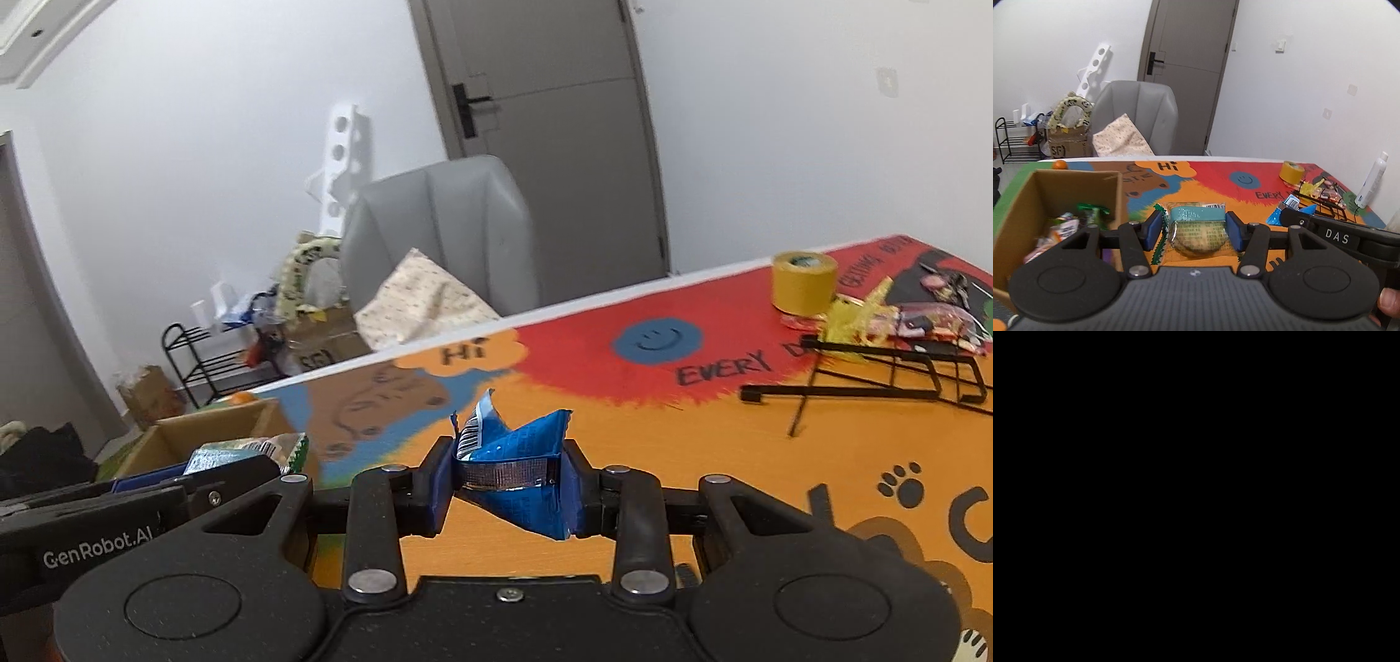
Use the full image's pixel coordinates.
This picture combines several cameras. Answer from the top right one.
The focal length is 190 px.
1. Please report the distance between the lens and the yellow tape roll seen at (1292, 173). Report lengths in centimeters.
The distance between the lens and the yellow tape roll seen at (1292, 173) is 54.9 centimeters.
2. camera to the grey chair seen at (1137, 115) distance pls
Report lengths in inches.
In camera coordinates, the grey chair seen at (1137, 115) has a depth of 39.2 inches.
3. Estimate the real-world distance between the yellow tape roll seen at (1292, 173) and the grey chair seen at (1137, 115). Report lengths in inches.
From the yellow tape roll seen at (1292, 173) to the grey chair seen at (1137, 115) it is 32.8 inches.
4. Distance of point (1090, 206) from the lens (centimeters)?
Measured from the camera, point (1090, 206) is 26.7 centimeters away.
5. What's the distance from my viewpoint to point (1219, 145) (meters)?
The estimated depth of point (1219, 145) from the camera is 1.972 meters.
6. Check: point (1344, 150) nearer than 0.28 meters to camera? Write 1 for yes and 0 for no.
0
